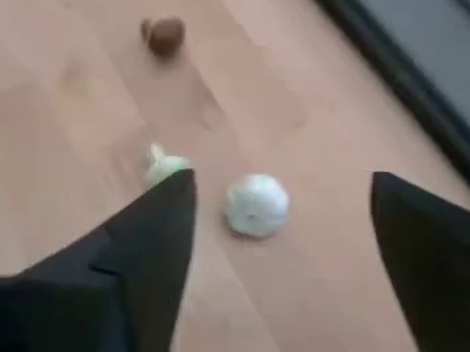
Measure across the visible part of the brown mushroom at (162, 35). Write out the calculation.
Physical span ≈ 2.6 cm
Opposite edges: (162, 19), (162, 58)
Span in pixels = 58 - 19 = 39 px
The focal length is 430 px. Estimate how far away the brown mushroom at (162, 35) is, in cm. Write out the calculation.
Distance from the camera = focal length × physical span / span in pixels = 430 × 2.6 / 39 = 28.7 cm
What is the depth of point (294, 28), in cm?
32.2
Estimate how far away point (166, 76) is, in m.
0.291
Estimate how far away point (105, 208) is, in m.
0.246
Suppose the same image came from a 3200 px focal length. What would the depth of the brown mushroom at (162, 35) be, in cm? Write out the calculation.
Distance from the camera = focal length × physical span / span in pixels = 3200 × 2.6 / 39 = 213.3 cm
